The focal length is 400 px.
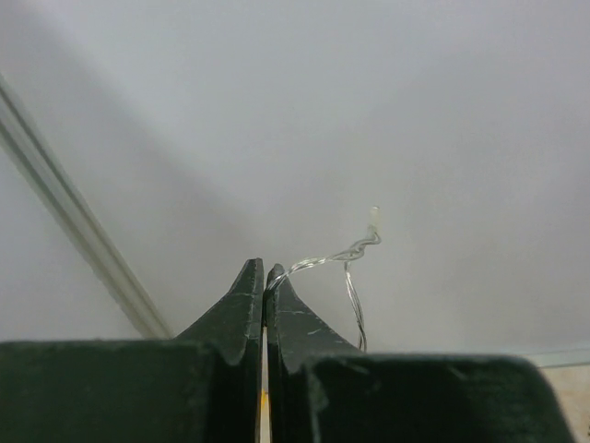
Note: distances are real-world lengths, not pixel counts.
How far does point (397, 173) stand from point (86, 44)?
0.362 meters

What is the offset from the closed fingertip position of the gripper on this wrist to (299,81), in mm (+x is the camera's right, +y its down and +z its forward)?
(16, -162, 259)

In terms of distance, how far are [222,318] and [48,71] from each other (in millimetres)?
416

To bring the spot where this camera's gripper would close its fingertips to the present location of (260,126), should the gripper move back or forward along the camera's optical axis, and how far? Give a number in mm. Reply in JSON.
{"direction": "forward", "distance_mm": 288}

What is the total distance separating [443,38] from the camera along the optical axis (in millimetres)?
387

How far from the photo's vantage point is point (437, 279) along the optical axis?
59.7 centimetres

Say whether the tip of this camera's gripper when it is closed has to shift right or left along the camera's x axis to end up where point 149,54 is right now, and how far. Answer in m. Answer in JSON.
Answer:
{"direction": "left", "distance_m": 0.132}

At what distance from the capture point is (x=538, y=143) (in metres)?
0.463

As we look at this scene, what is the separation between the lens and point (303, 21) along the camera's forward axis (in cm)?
37.2

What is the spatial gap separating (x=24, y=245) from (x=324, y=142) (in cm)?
34.6

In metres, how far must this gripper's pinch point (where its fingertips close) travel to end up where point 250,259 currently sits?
0.418

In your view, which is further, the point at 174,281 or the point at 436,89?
the point at 174,281

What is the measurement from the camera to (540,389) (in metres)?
0.033

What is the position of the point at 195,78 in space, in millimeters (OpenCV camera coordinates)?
(-102, -146, 400)

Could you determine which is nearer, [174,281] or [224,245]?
[224,245]

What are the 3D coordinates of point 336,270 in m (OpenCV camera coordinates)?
(0.058, 0.071, 0.583)

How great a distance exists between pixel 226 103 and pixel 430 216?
0.958ft

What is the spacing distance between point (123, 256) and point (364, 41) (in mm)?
413

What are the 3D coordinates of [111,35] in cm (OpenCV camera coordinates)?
(-17.7, -17.9, 36.9)

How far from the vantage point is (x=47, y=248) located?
0.437m

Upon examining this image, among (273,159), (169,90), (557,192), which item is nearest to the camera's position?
(169,90)

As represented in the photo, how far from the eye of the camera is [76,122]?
0.421 m

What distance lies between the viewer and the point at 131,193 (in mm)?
482

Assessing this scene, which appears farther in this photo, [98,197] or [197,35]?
[98,197]

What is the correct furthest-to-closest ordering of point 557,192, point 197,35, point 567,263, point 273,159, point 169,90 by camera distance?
1. point 567,263
2. point 557,192
3. point 273,159
4. point 169,90
5. point 197,35

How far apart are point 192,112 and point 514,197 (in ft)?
1.313

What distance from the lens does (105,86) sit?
1.308 feet
